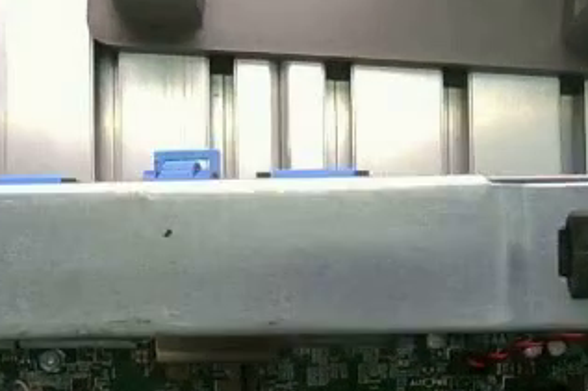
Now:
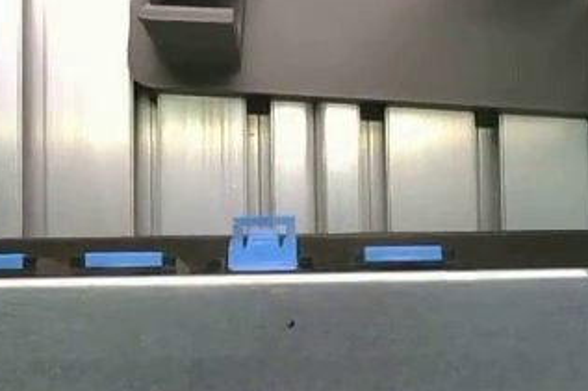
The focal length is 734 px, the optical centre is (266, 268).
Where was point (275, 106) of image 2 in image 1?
[238, 65]
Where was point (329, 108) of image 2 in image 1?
[293, 67]
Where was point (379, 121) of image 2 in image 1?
[345, 80]
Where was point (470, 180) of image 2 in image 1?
[438, 140]
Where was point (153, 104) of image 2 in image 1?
[113, 64]
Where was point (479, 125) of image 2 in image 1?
[448, 84]
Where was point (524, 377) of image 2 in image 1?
[417, 289]
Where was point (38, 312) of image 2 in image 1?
out of view
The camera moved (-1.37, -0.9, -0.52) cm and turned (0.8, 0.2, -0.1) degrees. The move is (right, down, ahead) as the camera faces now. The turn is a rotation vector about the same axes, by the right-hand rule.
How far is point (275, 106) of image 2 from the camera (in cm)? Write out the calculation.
In image 1: (238, 65)
Lens distortion: small
Without the rotation = (238, 65) rotated by (-0.8, -0.2, 0.1) degrees = (236, 76)
Parallax in x = 236 - 275 = -39 px
Pixels from centre = 236 - 266 = -30 px
Depth = (focal length * move right - pixels from centre * move ahead) / parallax = (734 * (-1.37) - (-30) * (-0.52)) / (-39) = (-1005.58 - 15.6) / (-39) = -1021.18 / (-39) = 26.2 cm
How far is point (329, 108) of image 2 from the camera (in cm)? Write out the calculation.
In image 1: (293, 67)
Lens distortion: small
Without the rotation = (293, 67) rotated by (-0.8, -0.2, 0.1) degrees = (291, 78)
Parallax in x = 291 - 329 = -38 px
Pixels from centre = 291 - 266 = 25 px
Depth = (focal length * move right - pixels from centre * move ahead) / parallax = (734 * (-1.37) - 25 * (-0.52)) / (-38) = (-1005.58 - (-13)) / (-38) = -992.58 / (-38) = 26.1 cm
